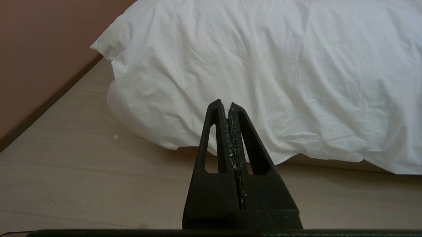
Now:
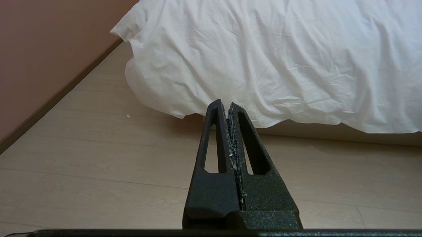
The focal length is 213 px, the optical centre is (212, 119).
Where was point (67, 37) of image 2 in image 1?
[48, 45]
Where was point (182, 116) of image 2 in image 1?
[175, 148]
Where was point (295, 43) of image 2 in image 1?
[315, 70]
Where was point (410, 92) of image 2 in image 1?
out of view
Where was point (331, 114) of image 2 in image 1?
[354, 152]
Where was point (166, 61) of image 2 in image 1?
[156, 88]
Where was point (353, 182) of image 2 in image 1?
[373, 224]
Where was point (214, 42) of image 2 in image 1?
[214, 67]
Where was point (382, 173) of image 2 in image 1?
[407, 212]
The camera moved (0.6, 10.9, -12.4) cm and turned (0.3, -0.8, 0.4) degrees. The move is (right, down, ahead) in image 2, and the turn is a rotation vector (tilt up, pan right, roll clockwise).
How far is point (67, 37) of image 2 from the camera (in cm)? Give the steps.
In image 1: (48, 45)
Lens distortion: small
With the camera's turn undone = (48, 45) rotated by (-0.3, 0.8, -0.4) degrees = (52, 48)
Shift in x = 52 − 67 = -15 px
Pixels from centre = 52 − 212 = -160 px
Depth = (focal length × move right − pixels from centre × move ahead) / shift = (213 × 0.6 − (-160) × (-12.4)) / (-15) = (127.8 − 1984) / (-15) = -1856.2 / (-15) = 123.7 cm
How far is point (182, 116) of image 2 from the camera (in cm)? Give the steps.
In image 1: (175, 148)
Lens distortion: small
With the camera's turn undone = (175, 148) rotated by (-0.3, 0.8, -0.4) degrees = (178, 149)
Shift in y = 149 − 116 = 33 px
Pixels from centre = 149 − 119 = 30 px
Depth = (focal length × move down − pixels from centre × move ahead) / shift = (213 × 10.9 − 30 × (-12.4)) / 33 = (2321.7 − (-372)) / 33 = 2693.7 / 33 = 81.6 cm
